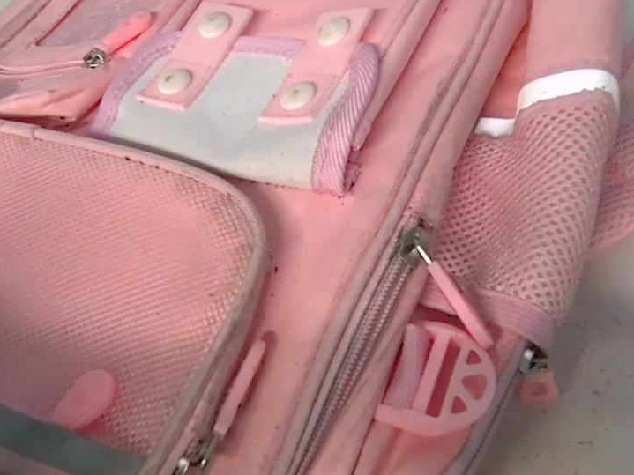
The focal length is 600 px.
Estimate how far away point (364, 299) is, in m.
0.176
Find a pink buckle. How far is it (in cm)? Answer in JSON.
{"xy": [457, 380], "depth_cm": 16.8}
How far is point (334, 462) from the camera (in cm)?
16.4
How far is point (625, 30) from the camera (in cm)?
29.7
